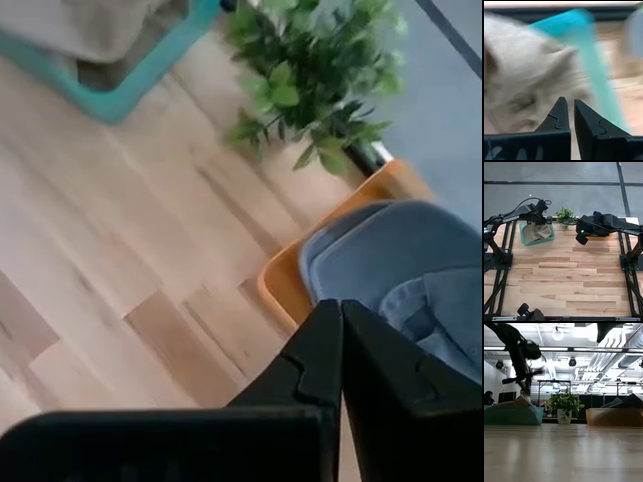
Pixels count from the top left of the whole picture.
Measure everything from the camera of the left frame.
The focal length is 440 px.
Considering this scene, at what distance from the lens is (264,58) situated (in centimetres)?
34.0

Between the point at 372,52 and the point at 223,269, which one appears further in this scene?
the point at 223,269

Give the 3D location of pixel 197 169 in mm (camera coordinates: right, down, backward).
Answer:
(-40, -69, -431)

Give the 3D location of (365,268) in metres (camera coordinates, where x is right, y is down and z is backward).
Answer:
(0.118, 0.026, -0.398)

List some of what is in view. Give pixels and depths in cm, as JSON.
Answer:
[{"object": "orange bin", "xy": [295, 284], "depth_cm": 38.8}, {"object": "grey hat", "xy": [443, 290], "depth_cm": 37.2}, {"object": "small potted plant", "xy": [310, 67], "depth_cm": 35.0}]

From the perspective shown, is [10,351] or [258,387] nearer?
[258,387]

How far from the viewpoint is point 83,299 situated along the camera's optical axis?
0.39m

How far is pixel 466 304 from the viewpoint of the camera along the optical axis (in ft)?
1.21

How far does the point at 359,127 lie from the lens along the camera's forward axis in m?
0.36

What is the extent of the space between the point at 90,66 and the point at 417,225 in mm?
328

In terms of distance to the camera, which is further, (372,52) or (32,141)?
(32,141)

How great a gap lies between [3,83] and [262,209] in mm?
255

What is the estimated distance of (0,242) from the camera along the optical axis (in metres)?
0.39

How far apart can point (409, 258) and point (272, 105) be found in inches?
7.35

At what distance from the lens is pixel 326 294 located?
14.50 inches

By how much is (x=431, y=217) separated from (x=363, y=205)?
0.07m

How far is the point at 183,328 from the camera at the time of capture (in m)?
0.39

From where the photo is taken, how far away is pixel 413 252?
1.279 ft
